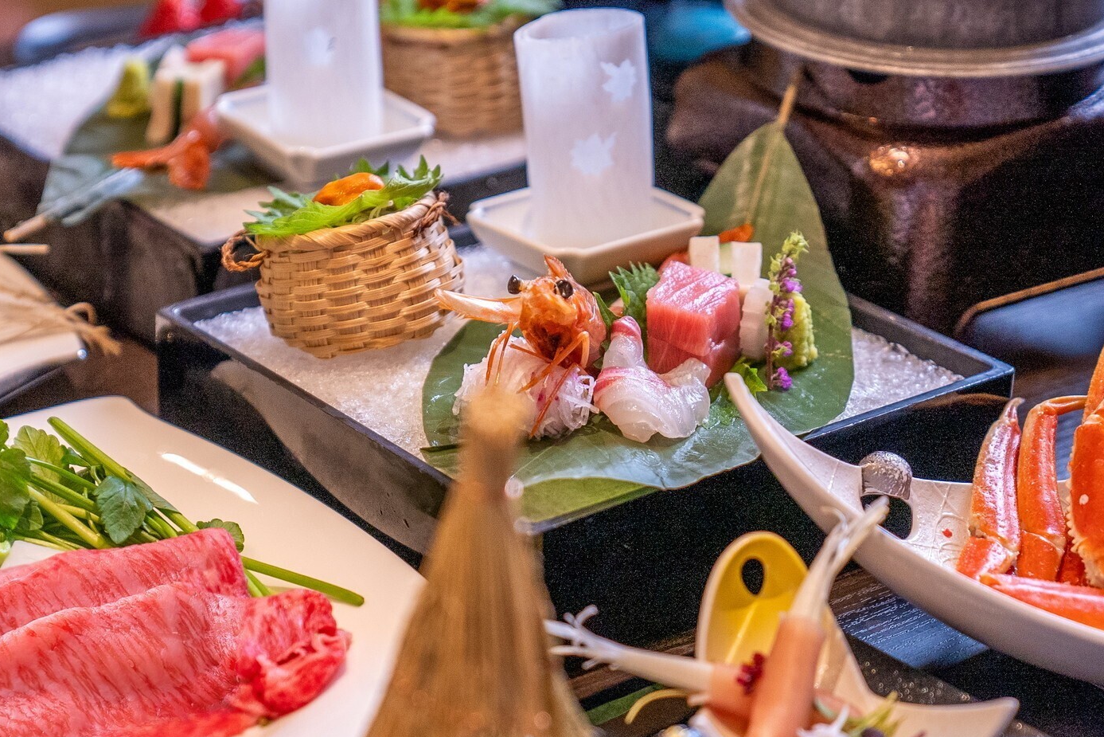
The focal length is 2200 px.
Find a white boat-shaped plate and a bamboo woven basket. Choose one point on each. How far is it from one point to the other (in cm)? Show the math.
White boat-shaped plate: pixel (840, 676), depth ~ 65.2 cm
Bamboo woven basket: pixel (354, 280), depth ~ 82.0 cm
Offset across the image ~ 19.3 cm
Depth offset = 82.0 - 65.2 = 16.8 cm
Total distance = sqrt(offset across the image**2 + depth offset**2) = sqrt(19.3**2 + 16.8**2) = 25.6 cm
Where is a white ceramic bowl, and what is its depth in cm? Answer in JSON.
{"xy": [590, 259], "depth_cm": 83.7}
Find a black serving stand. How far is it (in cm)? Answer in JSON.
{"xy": [583, 535], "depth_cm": 71.1}
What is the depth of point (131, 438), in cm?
82.6
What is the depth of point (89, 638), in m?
0.696
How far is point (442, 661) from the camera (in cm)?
55.4
